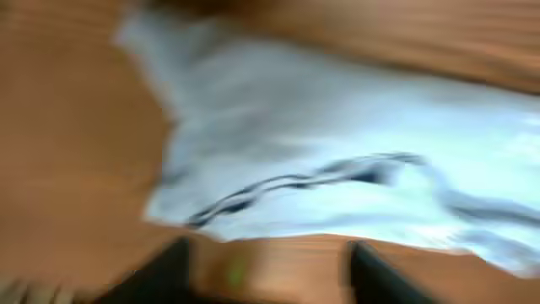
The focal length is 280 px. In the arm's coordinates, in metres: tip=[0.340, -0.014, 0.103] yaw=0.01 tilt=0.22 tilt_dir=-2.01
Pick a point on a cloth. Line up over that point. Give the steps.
Cloth: pixel (283, 111)
Spot straight below the gripper: (286, 106)
Error right in the image ≈ -0.002 m
Error up in the image ≈ -0.004 m
Image right, in the arm's axes = (cos(yaw), sin(yaw)) = (cos(0.01), sin(0.01)) = (1.000, 0.010)
Image up, in the arm's axes = (-sin(yaw), cos(yaw)) = (-0.010, 1.000)
Move = error right × image right + error up × image up = -0.002 × (1.000, 0.010) + (-0.004) × (-0.010, 1.000) = (-0.002, -0.004) m
New position = tip + move = (0.340, -0.014) + (-0.002, -0.004) = (0.338, -0.018) m
Length of the move = √((-0.002)² + (-0.004)²) = 0.004 m
Already lined up (within 0.02 m)? 0.004 < 0.02, so yes
